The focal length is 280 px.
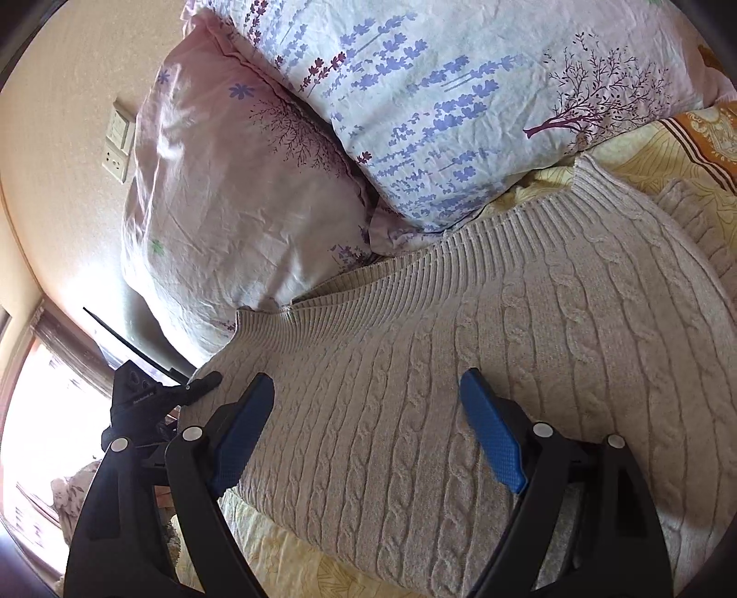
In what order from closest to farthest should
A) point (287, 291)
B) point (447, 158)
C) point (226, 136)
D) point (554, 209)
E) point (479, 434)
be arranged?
point (479, 434) < point (554, 209) < point (447, 158) < point (226, 136) < point (287, 291)

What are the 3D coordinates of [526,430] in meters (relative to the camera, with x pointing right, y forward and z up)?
(0.049, 0.071, -0.041)

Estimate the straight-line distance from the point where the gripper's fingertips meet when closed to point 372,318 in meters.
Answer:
0.093

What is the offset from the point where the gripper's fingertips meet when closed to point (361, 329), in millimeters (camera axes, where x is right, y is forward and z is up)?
(-6, 87, 13)

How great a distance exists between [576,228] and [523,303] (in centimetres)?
6.0

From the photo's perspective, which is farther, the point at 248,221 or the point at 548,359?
the point at 248,221

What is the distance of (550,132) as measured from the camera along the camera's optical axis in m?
0.139

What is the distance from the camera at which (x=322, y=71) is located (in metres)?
0.166

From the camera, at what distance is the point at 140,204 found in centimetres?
27.7

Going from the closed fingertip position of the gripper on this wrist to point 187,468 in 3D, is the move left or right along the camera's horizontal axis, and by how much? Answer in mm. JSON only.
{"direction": "left", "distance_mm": 49}

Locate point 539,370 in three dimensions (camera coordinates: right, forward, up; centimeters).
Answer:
(7.2, 10.1, -3.0)

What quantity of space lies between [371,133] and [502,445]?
8.64 inches

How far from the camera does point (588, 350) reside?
0.088 m

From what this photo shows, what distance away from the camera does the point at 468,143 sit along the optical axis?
171 mm

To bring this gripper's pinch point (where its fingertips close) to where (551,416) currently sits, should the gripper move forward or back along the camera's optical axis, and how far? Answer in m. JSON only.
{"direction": "back", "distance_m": 0.044}

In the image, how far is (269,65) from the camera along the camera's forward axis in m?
0.184

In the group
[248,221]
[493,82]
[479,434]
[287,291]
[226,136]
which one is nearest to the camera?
[479,434]

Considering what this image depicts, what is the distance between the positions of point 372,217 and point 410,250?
0.057 meters

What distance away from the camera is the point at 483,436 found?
87 millimetres

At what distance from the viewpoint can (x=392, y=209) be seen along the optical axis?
10.61 inches

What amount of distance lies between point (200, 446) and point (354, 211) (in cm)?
24.2

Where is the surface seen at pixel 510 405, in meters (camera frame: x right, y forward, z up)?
(0.049, 0.084, -0.037)

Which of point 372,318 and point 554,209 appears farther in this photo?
point 372,318

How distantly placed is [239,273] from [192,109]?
189 mm

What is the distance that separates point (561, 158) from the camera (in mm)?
155

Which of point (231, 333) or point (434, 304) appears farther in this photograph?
point (231, 333)

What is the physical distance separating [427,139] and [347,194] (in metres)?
0.100
